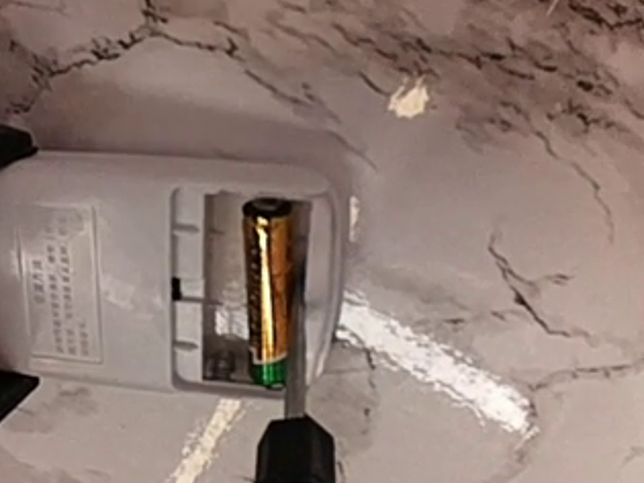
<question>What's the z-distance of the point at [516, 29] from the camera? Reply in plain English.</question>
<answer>I'd say 136 millimeters.</answer>
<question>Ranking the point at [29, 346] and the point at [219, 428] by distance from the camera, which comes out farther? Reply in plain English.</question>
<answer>The point at [219, 428], by depth.</answer>
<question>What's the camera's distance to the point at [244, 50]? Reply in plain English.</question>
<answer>Depth: 148 millimeters.</answer>
